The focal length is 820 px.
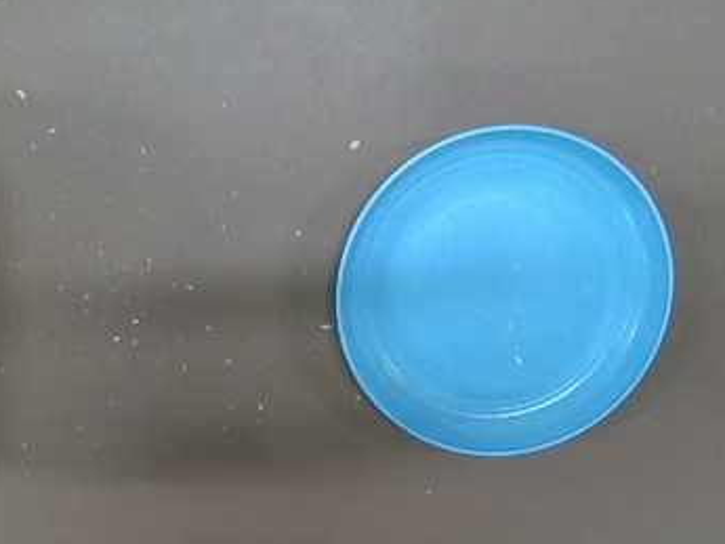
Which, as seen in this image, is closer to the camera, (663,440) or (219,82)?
(219,82)

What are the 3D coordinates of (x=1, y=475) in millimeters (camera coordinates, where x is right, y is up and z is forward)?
(-241, -135, 513)

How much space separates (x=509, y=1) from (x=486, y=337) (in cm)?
19.4

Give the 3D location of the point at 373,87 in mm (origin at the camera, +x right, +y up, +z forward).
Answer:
(5, 105, 488)

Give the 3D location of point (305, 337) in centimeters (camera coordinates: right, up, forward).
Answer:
(-3.6, -4.2, 51.1)

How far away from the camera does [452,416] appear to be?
51.4 centimetres

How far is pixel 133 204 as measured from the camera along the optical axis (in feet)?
1.606

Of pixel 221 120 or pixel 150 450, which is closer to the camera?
pixel 221 120

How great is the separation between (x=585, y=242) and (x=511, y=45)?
0.402 ft

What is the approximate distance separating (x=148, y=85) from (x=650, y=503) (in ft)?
1.370

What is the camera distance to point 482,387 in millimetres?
517

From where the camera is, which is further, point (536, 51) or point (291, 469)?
point (291, 469)

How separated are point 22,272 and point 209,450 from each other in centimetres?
16.3

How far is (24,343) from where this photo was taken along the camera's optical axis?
0.499 meters

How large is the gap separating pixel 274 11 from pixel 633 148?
224mm

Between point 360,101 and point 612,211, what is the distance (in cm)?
16.2

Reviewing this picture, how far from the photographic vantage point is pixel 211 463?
522 millimetres

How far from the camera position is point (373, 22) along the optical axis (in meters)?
0.482

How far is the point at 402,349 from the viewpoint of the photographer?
1.668ft

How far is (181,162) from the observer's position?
488mm

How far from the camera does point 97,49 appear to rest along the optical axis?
1.552ft
